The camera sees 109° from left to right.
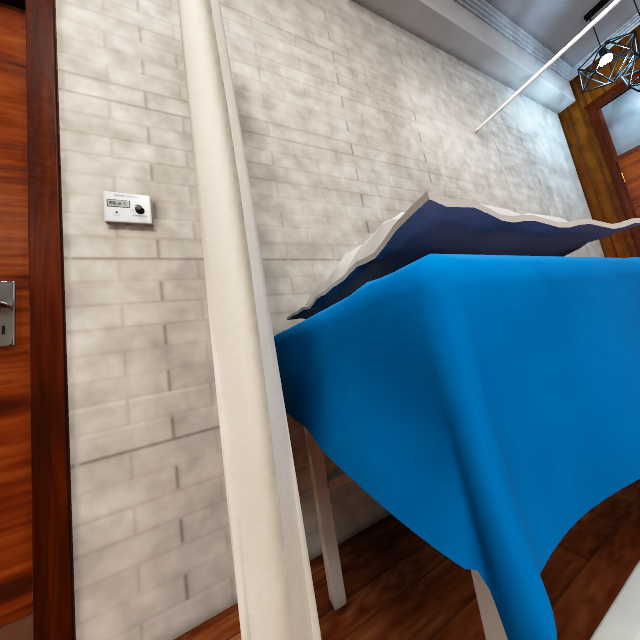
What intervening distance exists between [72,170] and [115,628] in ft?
4.367

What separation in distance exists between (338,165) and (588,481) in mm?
1364

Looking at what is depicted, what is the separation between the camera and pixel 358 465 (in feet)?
0.876

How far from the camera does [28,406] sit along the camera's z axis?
0.624 meters

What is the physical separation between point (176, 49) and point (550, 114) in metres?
3.690

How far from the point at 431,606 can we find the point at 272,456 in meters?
0.800

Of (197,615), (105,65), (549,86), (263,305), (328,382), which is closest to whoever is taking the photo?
(263,305)

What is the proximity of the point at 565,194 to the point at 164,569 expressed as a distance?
3874mm

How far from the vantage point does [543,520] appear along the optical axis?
0.161 metres

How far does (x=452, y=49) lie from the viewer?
1.805 meters

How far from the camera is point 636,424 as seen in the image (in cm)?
22.0

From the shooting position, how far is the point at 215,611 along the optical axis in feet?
2.218

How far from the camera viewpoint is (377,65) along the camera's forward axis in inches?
56.83

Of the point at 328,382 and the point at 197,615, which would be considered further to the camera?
the point at 197,615

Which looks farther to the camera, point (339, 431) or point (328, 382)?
point (328, 382)

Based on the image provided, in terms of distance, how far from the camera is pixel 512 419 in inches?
6.62

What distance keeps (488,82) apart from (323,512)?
338.5 cm

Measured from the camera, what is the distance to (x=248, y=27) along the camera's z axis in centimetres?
110.1

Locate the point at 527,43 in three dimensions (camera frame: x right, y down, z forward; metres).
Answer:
(1.926, -2.566, 2.088)

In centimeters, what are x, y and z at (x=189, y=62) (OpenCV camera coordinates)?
(-20.1, -39.6, 34.6)

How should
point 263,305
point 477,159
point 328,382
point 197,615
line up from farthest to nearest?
point 477,159
point 197,615
point 328,382
point 263,305

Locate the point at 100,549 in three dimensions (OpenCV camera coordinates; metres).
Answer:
(-0.592, 0.619, 0.607)

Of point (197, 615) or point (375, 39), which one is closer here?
point (197, 615)
